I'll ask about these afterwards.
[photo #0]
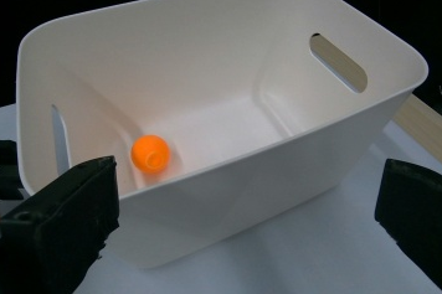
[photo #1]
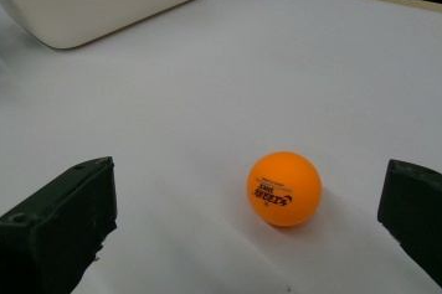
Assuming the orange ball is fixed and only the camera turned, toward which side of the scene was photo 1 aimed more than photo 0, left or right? left
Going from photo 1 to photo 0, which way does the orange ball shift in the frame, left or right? left
